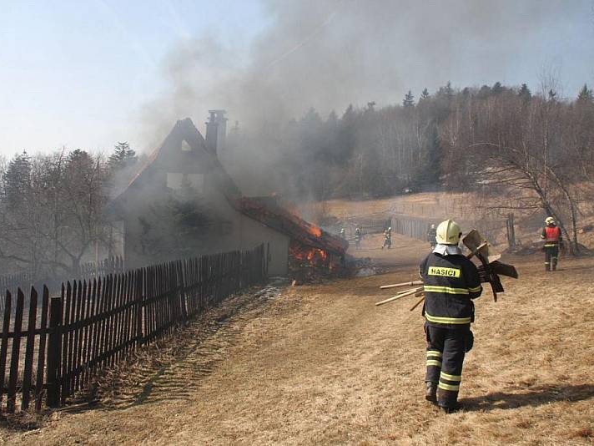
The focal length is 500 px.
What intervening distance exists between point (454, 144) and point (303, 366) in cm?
2336

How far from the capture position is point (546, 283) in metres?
11.9

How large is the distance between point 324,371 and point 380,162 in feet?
184

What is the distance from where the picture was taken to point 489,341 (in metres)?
7.39

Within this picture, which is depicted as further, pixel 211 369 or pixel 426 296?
pixel 211 369

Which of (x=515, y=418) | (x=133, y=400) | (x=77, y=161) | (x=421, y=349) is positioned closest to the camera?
(x=515, y=418)

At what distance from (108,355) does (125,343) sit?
0.55m

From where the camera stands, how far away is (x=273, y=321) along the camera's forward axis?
1177cm

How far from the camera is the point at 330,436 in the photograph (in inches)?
182

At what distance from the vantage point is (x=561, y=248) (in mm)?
19210

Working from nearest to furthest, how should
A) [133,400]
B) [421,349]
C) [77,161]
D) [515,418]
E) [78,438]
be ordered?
[515,418], [78,438], [133,400], [421,349], [77,161]

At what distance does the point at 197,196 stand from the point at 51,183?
217 inches

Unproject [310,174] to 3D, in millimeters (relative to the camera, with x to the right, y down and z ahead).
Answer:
(1138, -4020, 41116)

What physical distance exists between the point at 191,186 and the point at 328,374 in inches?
609

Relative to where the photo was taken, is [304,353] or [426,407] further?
[304,353]

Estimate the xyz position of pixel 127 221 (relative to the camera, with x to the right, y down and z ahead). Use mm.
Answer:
(-7022, -51, 20728)

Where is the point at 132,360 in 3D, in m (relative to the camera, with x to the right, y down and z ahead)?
(-2.64, 2.20, 8.04)

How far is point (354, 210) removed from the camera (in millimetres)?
57561

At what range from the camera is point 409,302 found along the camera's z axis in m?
12.4

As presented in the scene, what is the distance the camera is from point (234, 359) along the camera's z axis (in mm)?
8433

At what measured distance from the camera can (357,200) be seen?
6102 centimetres

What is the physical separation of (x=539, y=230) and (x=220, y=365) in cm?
2870

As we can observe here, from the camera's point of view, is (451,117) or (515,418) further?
(451,117)
